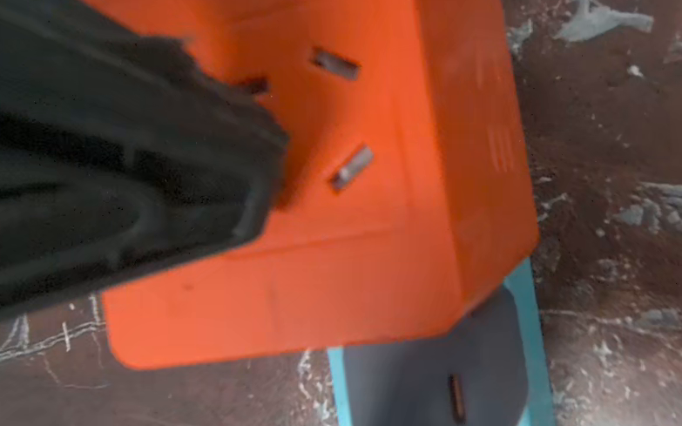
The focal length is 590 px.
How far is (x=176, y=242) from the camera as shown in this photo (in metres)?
0.080

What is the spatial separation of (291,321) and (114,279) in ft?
0.076

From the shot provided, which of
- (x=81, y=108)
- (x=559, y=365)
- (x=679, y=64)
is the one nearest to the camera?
(x=81, y=108)

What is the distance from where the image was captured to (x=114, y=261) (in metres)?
0.079

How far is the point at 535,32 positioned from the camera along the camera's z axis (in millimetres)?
156

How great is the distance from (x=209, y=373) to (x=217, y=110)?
0.153m

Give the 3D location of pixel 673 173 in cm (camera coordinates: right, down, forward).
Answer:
(8.9, -0.9, 14.2)

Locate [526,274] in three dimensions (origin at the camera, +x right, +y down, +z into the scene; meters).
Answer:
(0.051, 0.016, 0.156)

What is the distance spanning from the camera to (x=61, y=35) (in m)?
0.064

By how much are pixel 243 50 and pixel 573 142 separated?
10.1cm

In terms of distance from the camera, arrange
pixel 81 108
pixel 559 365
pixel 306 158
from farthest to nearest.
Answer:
pixel 559 365
pixel 306 158
pixel 81 108

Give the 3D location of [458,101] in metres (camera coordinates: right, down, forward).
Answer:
(0.018, -0.016, 0.086)

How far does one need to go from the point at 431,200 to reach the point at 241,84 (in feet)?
0.108

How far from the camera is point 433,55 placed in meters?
0.080

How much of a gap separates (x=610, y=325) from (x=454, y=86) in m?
0.100

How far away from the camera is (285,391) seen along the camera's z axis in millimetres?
200

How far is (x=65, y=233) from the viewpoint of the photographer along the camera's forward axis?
0.075 metres

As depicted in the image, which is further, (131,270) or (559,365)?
(559,365)

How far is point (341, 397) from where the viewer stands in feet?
0.510

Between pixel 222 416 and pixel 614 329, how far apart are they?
0.422 feet

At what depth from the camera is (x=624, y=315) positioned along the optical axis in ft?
0.494

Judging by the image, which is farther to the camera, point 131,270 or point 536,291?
point 536,291

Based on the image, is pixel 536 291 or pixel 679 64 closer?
pixel 679 64
